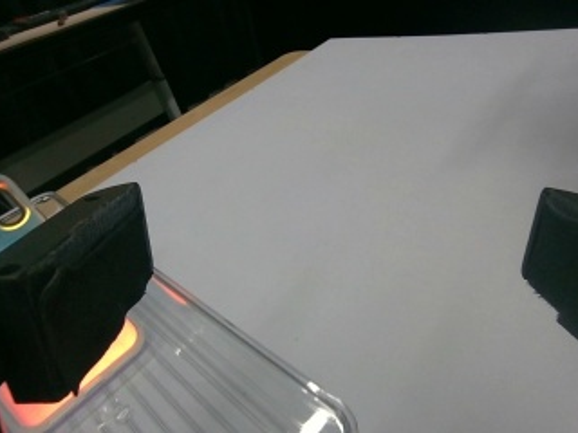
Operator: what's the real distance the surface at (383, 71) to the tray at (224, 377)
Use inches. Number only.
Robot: 16.7
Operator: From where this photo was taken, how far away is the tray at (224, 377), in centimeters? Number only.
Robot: 20.9
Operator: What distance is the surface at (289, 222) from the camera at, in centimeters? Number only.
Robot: 30.0
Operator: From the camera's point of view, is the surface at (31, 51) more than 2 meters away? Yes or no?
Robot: no
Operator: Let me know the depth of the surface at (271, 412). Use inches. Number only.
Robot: 7.4
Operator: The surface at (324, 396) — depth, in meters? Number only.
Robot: 0.188
